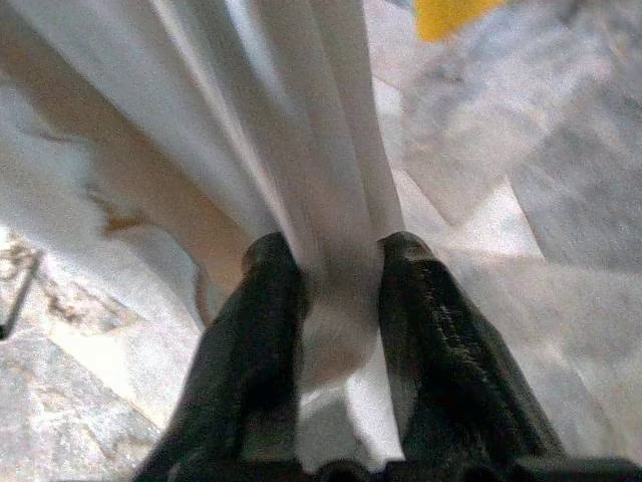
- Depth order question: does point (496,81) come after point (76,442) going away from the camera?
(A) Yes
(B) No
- (A)
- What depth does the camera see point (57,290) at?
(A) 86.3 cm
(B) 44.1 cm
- (A)
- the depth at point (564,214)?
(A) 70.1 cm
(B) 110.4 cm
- (A)
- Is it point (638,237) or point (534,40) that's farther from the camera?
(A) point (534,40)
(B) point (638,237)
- (A)
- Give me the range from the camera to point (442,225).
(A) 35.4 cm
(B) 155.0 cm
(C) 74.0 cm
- (C)
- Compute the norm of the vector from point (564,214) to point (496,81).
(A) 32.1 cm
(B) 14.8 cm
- (A)
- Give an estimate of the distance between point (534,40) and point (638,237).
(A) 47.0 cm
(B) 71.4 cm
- (A)
